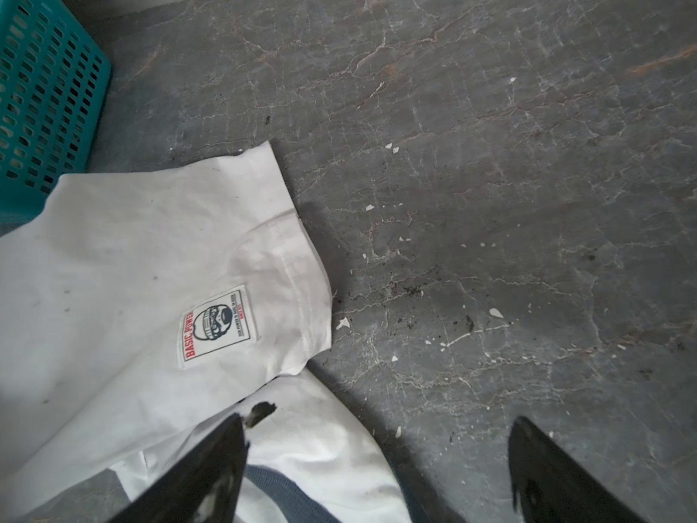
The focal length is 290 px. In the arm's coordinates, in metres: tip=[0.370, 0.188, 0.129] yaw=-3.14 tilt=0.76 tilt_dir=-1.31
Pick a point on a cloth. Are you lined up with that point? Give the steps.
Cloth: at (153, 253)
Where the gripper would land if lowered vertically: (415, 385)
Error right in the image ≈ -0.195 m
Error up in the image ≈ 0.090 m
Image right, in the arm's axes = (cos(yaw), sin(yaw)) = (cos(-3.14), sin(-3.14)) = (-1.000, -0.002)
Image up, in the arm's axes = (-sin(yaw), cos(yaw)) = (0.002, -1.000)
Move = error right * image right + error up * image up = -0.195 * (-1.000, -0.002) + 0.090 * (0.002, -1.000) = (0.195, -0.090) m
New position = tip + move = (0.370, 0.188) + (0.195, -0.090) = (0.565, 0.098) m
Distance to move = sqrt(0.195^2 + (-0.090)^2) = 0.215 m
Lined up (within 0.02 m)? 0.215 >= 0.02, so no
